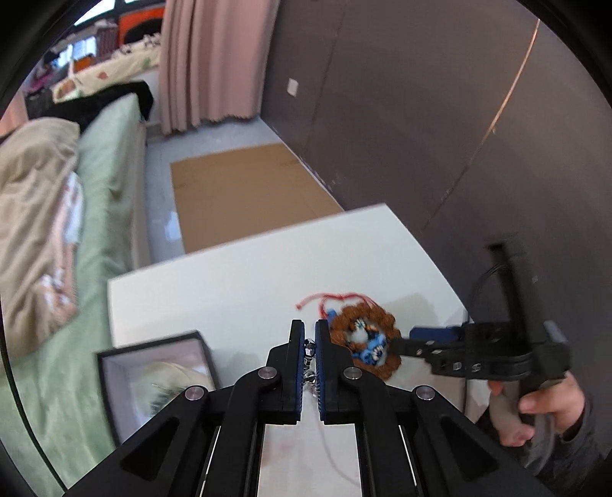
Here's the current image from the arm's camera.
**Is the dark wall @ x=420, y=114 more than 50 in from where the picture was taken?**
No

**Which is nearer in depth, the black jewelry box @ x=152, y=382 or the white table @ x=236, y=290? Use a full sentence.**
Comparing the black jewelry box @ x=152, y=382 with the white table @ x=236, y=290, the nearer to the camera is the black jewelry box.

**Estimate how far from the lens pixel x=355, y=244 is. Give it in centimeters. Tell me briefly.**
Along the camera's viewing axis, pixel x=355, y=244 is 33 cm out.

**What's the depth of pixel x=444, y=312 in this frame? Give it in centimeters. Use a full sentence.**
Seen from the camera, pixel x=444, y=312 lies at a depth of 29 cm.

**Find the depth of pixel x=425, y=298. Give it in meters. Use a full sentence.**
Relative to the camera, pixel x=425, y=298 sits at a depth of 0.30 m.

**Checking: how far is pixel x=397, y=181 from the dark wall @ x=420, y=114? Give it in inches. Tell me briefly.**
From pixel x=397, y=181 to the dark wall @ x=420, y=114 it is 10 in.

